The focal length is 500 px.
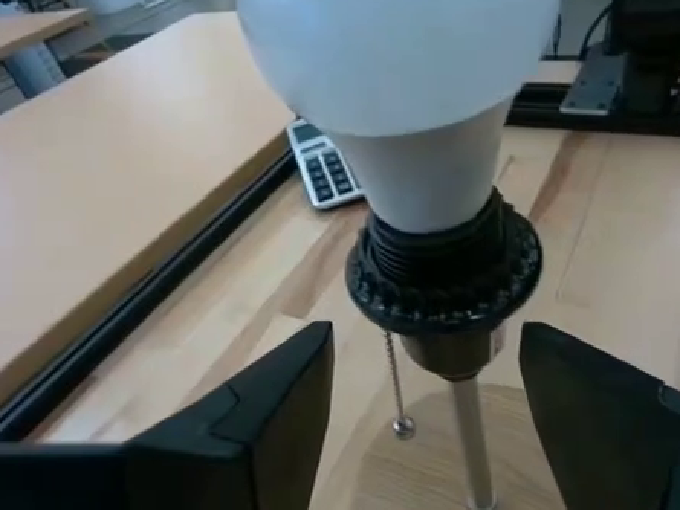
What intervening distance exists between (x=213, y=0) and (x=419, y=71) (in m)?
5.305

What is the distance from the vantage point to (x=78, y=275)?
0.550 metres

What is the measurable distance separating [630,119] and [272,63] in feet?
1.727

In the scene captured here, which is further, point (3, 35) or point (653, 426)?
point (3, 35)

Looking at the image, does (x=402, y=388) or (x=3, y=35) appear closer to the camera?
(x=402, y=388)

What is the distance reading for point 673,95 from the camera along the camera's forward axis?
1.566 feet

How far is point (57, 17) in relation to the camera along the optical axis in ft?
5.260

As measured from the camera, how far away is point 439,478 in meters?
0.291

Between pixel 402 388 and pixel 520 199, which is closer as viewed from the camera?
pixel 402 388

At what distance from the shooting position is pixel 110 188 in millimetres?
698

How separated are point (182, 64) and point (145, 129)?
0.316 metres

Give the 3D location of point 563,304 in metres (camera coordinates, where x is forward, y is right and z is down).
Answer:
(0.362, 0.170, 0.038)

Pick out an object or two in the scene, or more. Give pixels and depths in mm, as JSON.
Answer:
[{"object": "black socket", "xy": [442, 260], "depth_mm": 112}]

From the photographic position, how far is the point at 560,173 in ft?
1.586

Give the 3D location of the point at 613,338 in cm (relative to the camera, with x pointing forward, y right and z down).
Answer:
(33.0, 19.2, 5.8)

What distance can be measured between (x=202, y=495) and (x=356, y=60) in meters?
0.064

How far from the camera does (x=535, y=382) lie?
9.3 centimetres

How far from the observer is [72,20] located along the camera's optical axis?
1.574m
